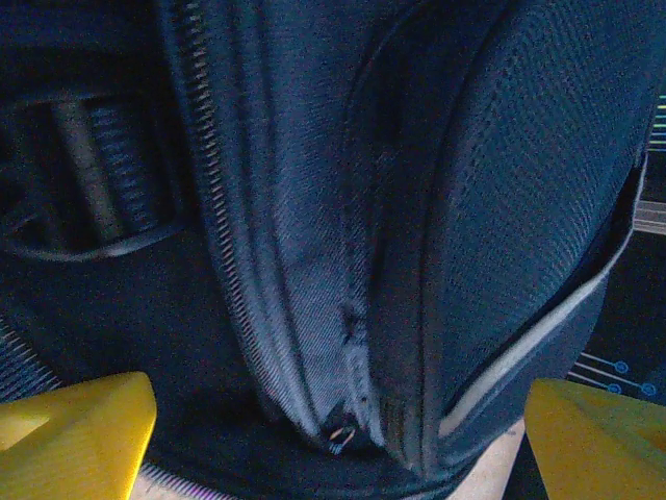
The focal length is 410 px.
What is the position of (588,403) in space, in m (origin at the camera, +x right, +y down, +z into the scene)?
(0.048, 0.029, 0.076)

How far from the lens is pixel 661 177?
0.591 metres

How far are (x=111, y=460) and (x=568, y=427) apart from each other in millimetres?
89

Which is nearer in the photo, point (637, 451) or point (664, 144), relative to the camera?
point (637, 451)

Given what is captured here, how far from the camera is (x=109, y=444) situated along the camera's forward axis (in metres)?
0.078

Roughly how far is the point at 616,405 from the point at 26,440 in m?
0.102

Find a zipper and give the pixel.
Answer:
(216, 206)

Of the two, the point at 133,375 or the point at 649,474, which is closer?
the point at 649,474

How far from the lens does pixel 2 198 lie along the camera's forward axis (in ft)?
0.220

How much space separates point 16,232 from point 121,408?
3.9 cm

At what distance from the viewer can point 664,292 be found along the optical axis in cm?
63.7

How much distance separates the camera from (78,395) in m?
0.078

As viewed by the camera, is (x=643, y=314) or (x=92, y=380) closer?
(x=92, y=380)

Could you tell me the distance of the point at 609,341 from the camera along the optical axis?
25.72 inches

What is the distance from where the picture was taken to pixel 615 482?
65 millimetres

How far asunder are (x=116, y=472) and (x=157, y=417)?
0.024m

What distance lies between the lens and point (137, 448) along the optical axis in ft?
0.288

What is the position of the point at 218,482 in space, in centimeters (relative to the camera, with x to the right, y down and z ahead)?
(-3.3, 6.6, 11.3)
